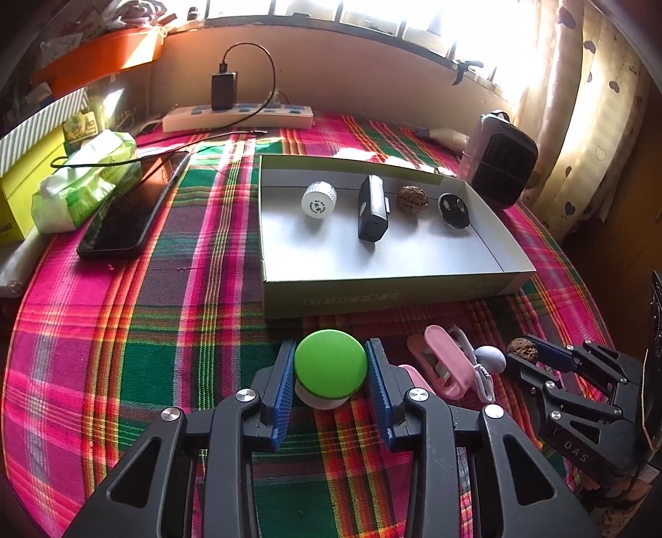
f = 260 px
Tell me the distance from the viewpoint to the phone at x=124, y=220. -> The distance between the lens and the phone at x=124, y=220 is 160 mm.
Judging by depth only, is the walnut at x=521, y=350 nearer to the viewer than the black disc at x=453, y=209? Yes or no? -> Yes.
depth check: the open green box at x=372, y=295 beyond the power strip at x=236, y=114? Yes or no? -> No.
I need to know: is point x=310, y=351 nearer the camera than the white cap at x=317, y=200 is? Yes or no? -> Yes.
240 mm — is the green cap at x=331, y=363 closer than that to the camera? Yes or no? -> Yes.
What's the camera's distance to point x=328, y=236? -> The image puts point x=328, y=236 at a depth of 200 mm.
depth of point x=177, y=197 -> Measured from the camera, point x=177, y=197 is 201 mm away.
